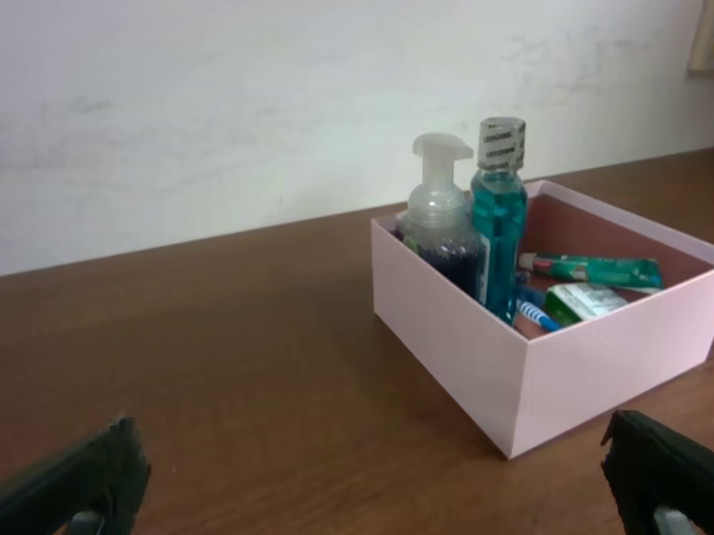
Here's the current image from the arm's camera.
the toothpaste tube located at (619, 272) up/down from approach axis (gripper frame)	down by 0.109 m
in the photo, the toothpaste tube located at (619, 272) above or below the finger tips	above
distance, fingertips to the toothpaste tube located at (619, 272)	0.370 m
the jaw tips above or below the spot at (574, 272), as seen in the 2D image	below
